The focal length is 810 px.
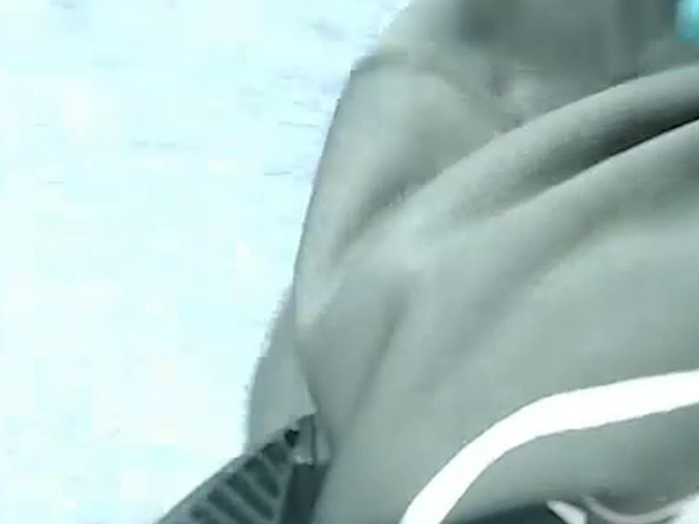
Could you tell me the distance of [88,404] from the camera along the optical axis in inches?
10.42

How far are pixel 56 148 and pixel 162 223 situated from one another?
4.1cm

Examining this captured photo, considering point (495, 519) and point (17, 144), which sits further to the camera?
point (17, 144)

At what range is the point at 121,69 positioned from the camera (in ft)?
0.82

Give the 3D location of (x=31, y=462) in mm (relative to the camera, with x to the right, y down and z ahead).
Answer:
(-104, 66, 272)

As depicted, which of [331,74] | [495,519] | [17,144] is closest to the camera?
[495,519]

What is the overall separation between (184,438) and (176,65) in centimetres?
11.4

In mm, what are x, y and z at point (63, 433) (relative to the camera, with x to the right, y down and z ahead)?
(-92, 56, 268)

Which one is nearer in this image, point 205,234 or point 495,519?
point 495,519

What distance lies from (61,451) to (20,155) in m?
0.10

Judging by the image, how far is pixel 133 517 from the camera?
10.39 inches

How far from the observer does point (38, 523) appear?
10.76 inches

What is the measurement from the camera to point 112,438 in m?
0.26

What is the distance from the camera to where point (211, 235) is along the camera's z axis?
9.79 inches

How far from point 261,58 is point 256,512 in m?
0.16

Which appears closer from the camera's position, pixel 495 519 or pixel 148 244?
pixel 495 519

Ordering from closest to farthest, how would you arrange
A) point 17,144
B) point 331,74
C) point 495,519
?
point 495,519 → point 331,74 → point 17,144

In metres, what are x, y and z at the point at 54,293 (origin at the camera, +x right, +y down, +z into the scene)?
(-0.093, 0.010, 0.264)

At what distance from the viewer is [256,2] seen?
238 millimetres

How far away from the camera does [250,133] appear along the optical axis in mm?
243

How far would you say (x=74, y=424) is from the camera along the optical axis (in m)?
0.27
